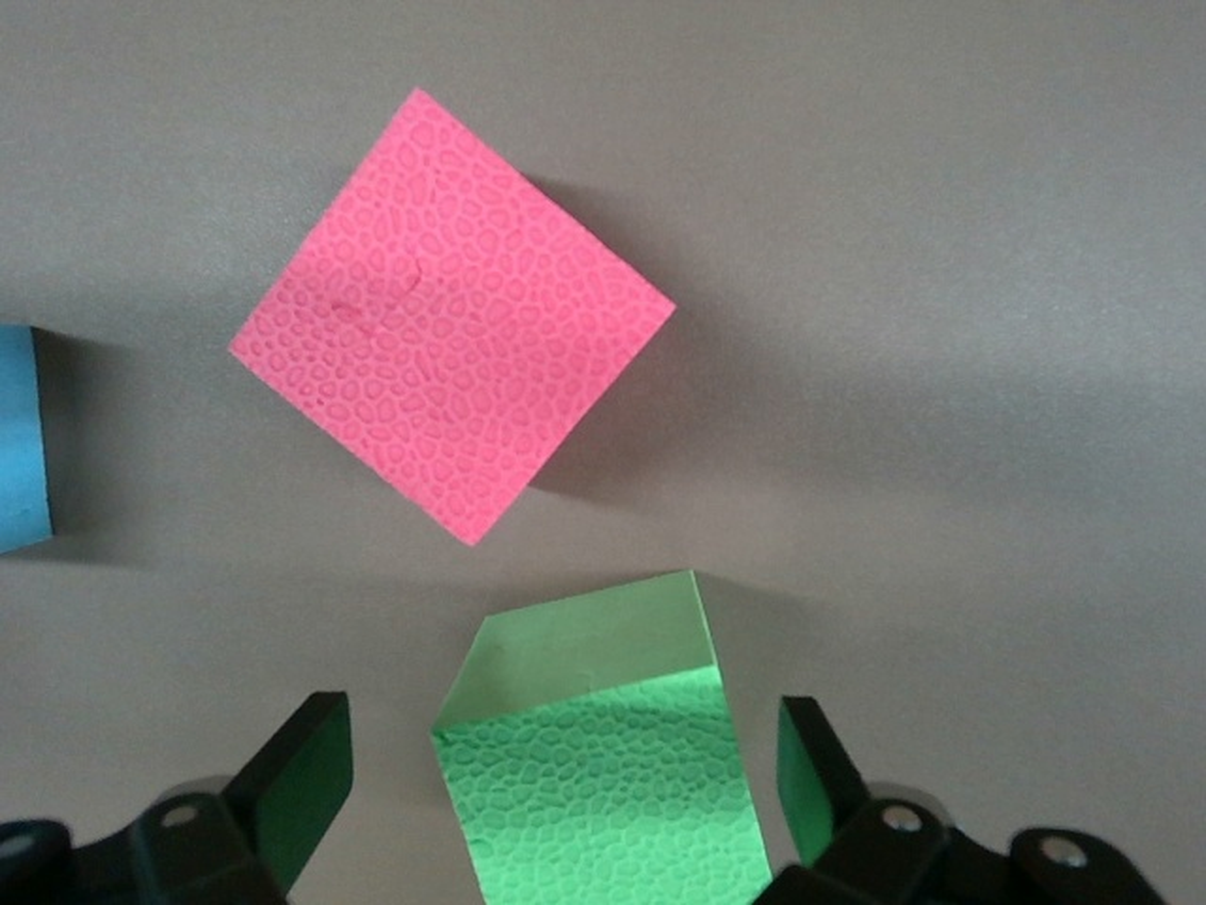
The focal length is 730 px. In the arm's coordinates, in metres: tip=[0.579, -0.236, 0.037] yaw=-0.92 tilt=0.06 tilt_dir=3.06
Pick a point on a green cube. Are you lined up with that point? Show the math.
Green cube: pixel (602, 755)
Where the gripper would land: (563, 736)
Gap right in the picture: about 0.010 m
Gap up in the picture: about 0.006 m (as if seen from straight overhead; perspective puts the point's pixel below the landing spot)
Picture right, in the arm's axes = (cos(yaw), sin(yaw)) = (cos(-0.92), sin(-0.92)) = (0.606, -0.796)
Picture up, in the arm's axes = (-sin(yaw), cos(yaw)) = (0.796, 0.606)
Move = gap right * picture right + gap up * picture up = 0.010 * (0.606, -0.796) + 0.006 * (0.796, 0.606) = (0.011, -0.004) m
Target = tip + move = (0.579, -0.236) + (0.011, -0.004) = (0.590, -0.240) m
Distance to move = sqrt(0.011^2 + (-0.004)^2) = 0.012 m
Lined up (within 0.02 m)? 0.012 < 0.02, so yes
